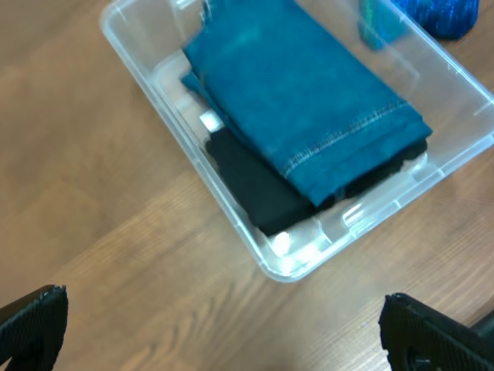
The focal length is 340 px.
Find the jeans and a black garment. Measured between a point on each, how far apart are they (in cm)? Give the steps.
Jeans: at (324, 122), depth ≈ 37.4 cm
Black garment: at (277, 207), depth ≈ 39.1 cm
Offset in the image plane ≈ 10.9 cm
Depth offset = 39.1 − 37.4 = 1.7 cm
Total distance = √(offset in the image plane² + depth offset²) = √(10.9² + 1.7²) = 11.0 cm
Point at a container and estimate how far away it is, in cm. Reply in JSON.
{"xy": [148, 26], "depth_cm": 44.7}
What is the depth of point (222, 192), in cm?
34.1
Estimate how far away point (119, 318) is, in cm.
46.0
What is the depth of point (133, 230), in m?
0.485
